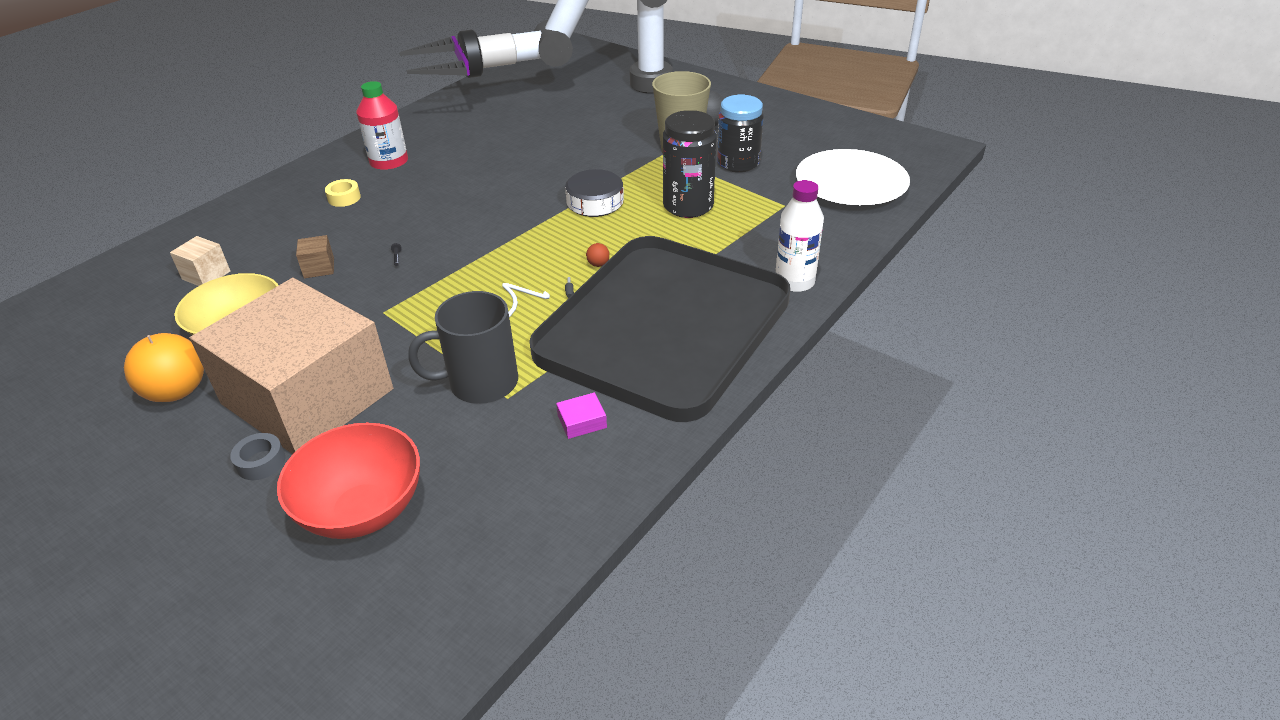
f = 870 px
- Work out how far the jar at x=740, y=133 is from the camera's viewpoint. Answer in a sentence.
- The range from the camera to the jar at x=740, y=133 is 1.30m.
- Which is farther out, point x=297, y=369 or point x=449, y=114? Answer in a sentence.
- Depth comparison of point x=297, y=369 and point x=449, y=114: the farther is point x=449, y=114.
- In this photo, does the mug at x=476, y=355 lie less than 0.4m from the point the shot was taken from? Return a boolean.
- false
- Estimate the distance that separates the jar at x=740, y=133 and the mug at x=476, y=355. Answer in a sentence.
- The 3D distance between the jar at x=740, y=133 and the mug at x=476, y=355 comes to 0.60m.
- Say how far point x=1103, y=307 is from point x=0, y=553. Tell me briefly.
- Straight-line distance, point x=1103, y=307 to point x=0, y=553: 2.62m.
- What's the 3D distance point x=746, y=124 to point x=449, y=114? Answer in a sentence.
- A string stretched from point x=746, y=124 to point x=449, y=114 would measure 0.55m.
